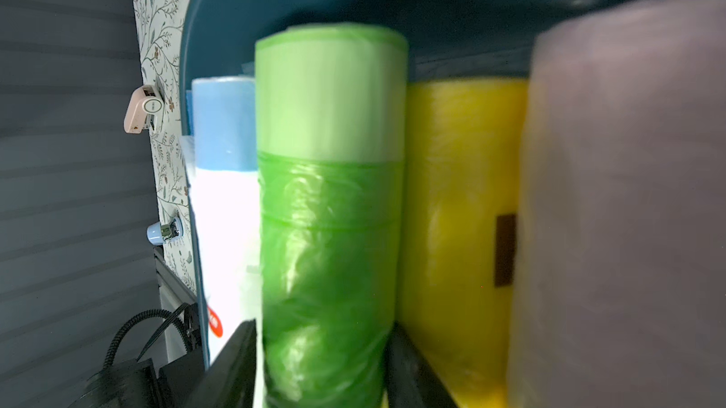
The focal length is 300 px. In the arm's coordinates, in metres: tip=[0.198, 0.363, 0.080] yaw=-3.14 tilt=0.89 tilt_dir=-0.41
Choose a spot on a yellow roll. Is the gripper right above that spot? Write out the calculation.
Yellow roll: pixel (466, 114)
Where the gripper would land: (324, 340)
Error right in the image ≈ 0.030 m
Error up in the image ≈ 0.065 m
Image right, in the arm's axes = (cos(yaw), sin(yaw)) = (cos(-3.14), sin(-3.14)) = (-1.000, -0.002)
Image up, in the arm's axes = (-sin(yaw), cos(yaw)) = (0.002, -1.000)
Move = error right × image right + error up × image up = 0.030 × (-1.000, -0.002) + 0.065 × (0.002, -1.000) = (-0.030, -0.065) m
New position = tip + move = (0.198, 0.363) + (-0.030, -0.065) = (0.168, 0.298) m
Length of the move = √((-0.030)² + (-0.065)²) = 0.072 m
Lined up (within 0.02 m)? 0.072 ≥ 0.02, so no
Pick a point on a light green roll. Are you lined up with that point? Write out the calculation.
Light green roll: pixel (331, 73)
Where the gripper would land: (324, 340)
Error right in the image ≈ 0.018 m
Error up in the image ≈ 0.072 m
Image right, in the arm's axes = (cos(yaw), sin(yaw)) = (cos(-3.14), sin(-3.14)) = (-1.000, -0.002)
Image up, in the arm's axes = (-sin(yaw), cos(yaw)) = (0.002, -1.000)
Move = error right × image right + error up × image up = 0.018 × (-1.000, -0.002) + 0.072 × (0.002, -1.000) = (-0.018, -0.072) m
New position = tip + move = (0.198, 0.363) + (-0.018, -0.072) = (0.180, 0.291) m
Length of the move = √((-0.018)² + (-0.072)²) = 0.074 m
Lined up (within 0.02 m)? 0.074 ≥ 0.02, so no
